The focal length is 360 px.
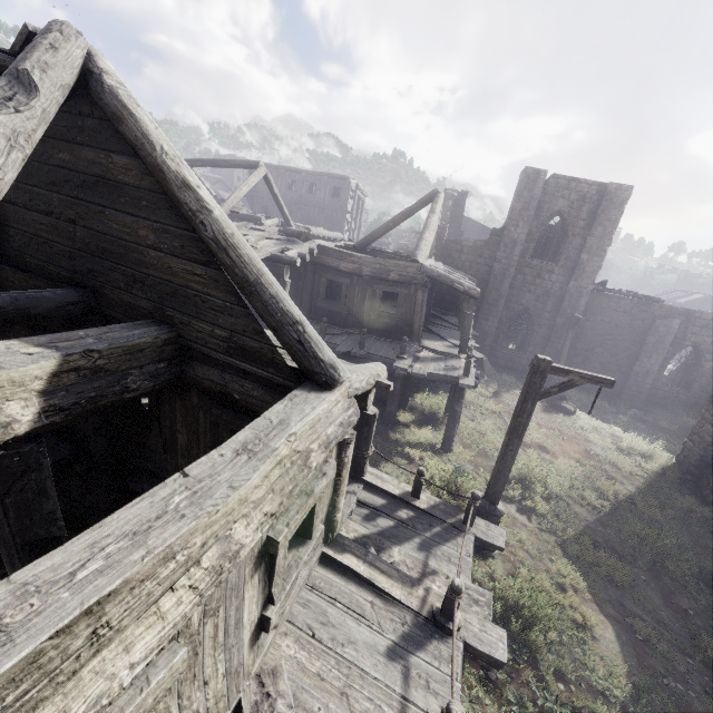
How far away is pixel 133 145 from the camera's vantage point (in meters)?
4.33

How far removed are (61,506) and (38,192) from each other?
6.21 m

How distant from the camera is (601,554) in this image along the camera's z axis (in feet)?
31.4

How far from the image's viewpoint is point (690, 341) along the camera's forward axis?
71.2 ft

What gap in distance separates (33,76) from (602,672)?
11.6 meters

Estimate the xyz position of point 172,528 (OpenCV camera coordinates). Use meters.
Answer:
(-1.09, 1.02, 2.12)

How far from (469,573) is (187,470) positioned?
567 centimetres

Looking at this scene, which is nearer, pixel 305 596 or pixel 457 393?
pixel 305 596

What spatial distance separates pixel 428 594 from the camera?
215 inches

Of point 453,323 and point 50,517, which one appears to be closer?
point 50,517

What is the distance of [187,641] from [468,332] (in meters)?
13.0

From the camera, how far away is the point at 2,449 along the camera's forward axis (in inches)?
132

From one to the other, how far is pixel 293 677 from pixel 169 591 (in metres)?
2.91

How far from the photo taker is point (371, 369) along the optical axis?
19.0 feet

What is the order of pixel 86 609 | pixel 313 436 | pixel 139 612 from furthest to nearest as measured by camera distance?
1. pixel 313 436
2. pixel 139 612
3. pixel 86 609

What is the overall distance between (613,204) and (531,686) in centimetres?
2372

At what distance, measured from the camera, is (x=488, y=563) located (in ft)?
26.1

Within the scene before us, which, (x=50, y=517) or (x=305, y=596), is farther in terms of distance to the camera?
(x=305, y=596)

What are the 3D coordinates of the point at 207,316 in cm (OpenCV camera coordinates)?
(-195, -52, 467)

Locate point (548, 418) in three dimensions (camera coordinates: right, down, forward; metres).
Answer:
(8.88, 2.86, 16.47)

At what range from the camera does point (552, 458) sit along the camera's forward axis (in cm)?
1379

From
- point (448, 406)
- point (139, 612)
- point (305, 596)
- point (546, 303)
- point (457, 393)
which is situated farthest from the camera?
point (546, 303)

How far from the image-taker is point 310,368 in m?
4.14
